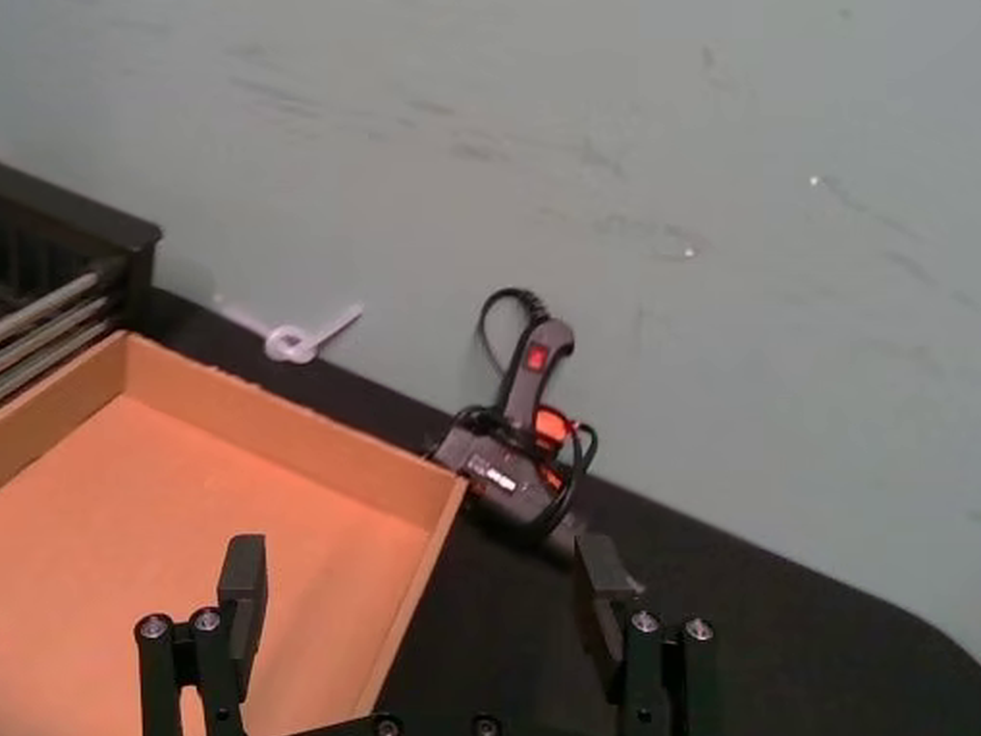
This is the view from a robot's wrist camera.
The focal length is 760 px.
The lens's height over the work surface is 28cm.
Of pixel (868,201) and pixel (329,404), pixel (329,404) is lower.
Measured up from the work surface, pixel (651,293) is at 12cm.
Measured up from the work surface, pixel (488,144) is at 17cm.
